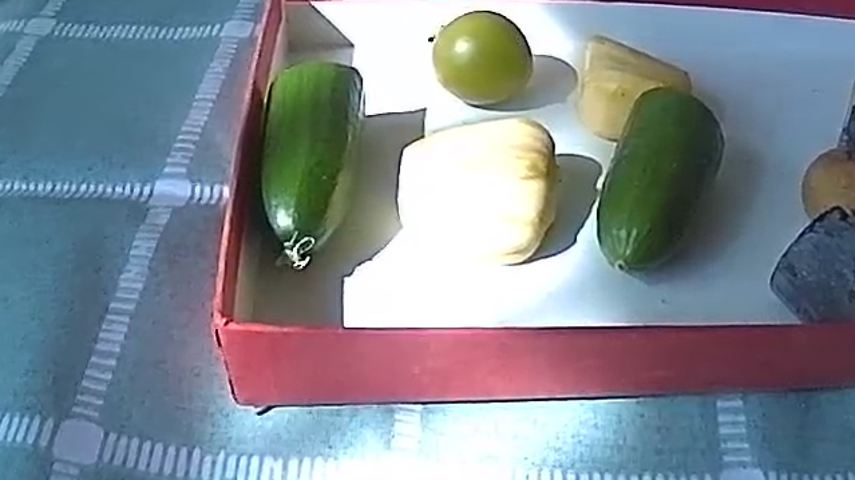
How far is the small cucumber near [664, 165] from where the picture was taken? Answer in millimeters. Looks like 297 mm.
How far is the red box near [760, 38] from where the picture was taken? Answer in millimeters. Looks like 395 mm.
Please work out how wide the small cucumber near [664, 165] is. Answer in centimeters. About 3.1 cm.
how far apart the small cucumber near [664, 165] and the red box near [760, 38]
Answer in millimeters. Estimated: 134 mm.
